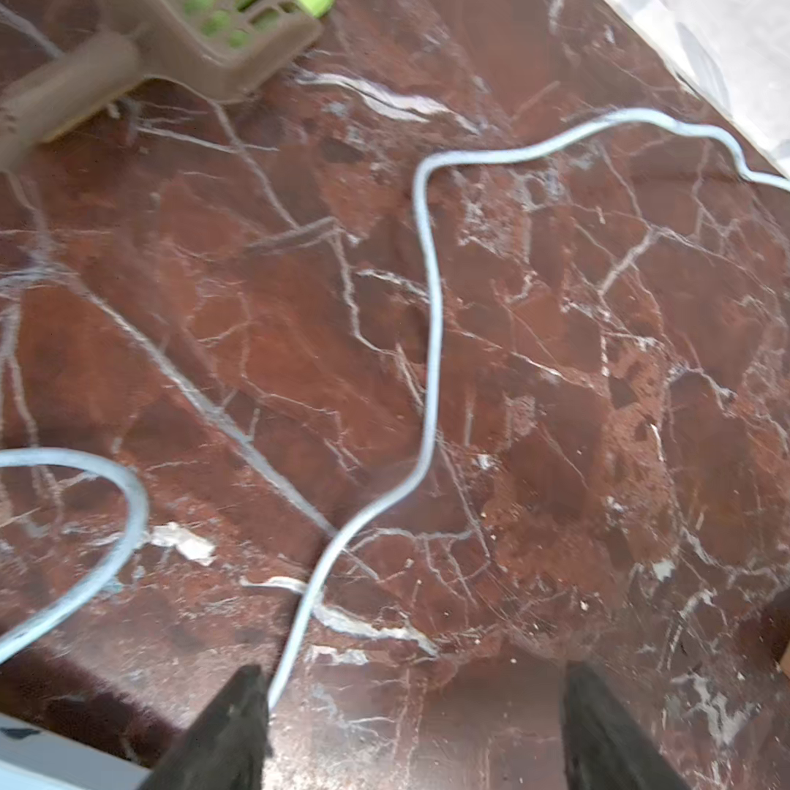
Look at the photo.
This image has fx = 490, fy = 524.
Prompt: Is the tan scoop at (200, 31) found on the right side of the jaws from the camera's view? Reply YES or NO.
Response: NO

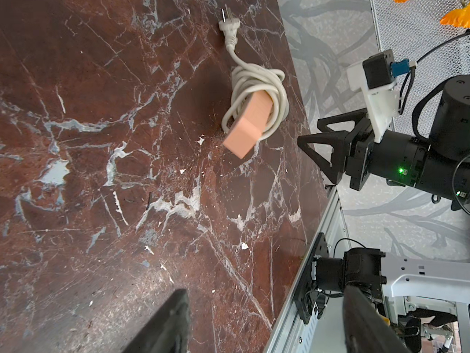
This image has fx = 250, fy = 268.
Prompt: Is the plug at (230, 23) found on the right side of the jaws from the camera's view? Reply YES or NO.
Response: NO

